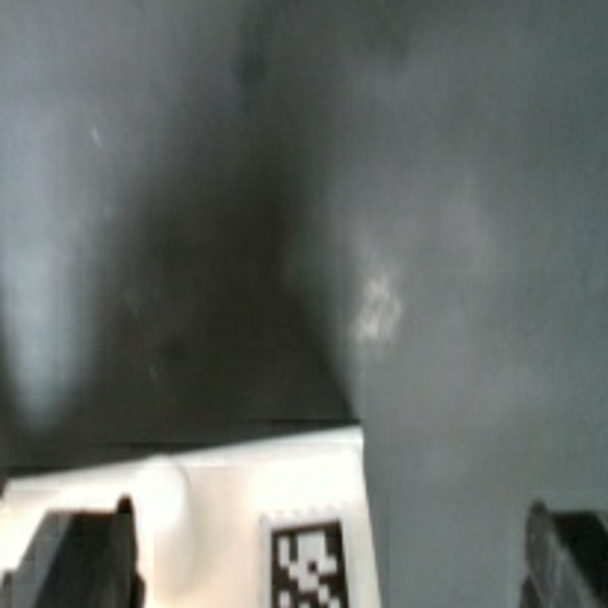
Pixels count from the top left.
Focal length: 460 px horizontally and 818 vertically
> is point x=22, y=10 behind point x=122, y=394 depth-wise
Return a boolean.
False
> From this vantage point, how far off is point x=293, y=116?
Roughly 12 centimetres from the viewpoint.
> Measure how far point x=293, y=116 and point x=122, y=394 are from each other.
Looks like 7 centimetres.
> Point x=10, y=340: more than 22 centimetres from the lens or not? Return a boolean.
False
> how much further back is point x=597, y=444 compared to point x=278, y=13
Point x=597, y=444 sits 5 centimetres further back.
> Tell me the distance from the camera to point x=553, y=205.
13 centimetres or so.
